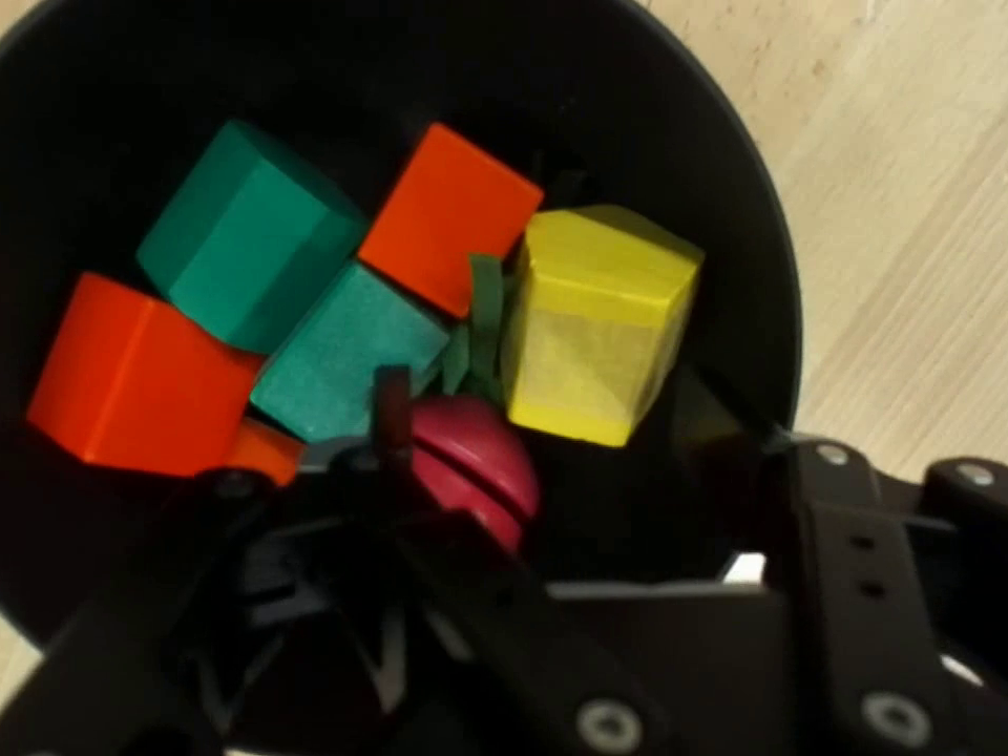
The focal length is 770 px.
Query: Pushed sideways the short way to the frame's border, which border does the green block at (350, 342) hit, left or right?
Result: left
Query: From the viewpoint of someone looking back toward the camera, is the green block at (350, 342) on their right or left?
Result: right
Query: If you read the image row by row starting at the bottom edge, which of the orange-red block at (449, 214) or the green block at (350, 342) comes up first?
Result: the green block
